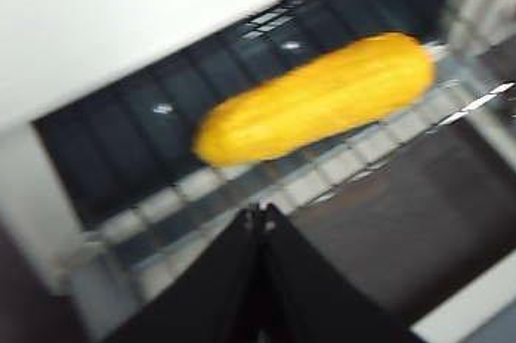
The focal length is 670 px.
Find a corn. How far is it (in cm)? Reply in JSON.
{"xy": [368, 79], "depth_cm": 35.0}
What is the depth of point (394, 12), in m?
0.44
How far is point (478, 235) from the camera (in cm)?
42.2
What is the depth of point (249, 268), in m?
0.10
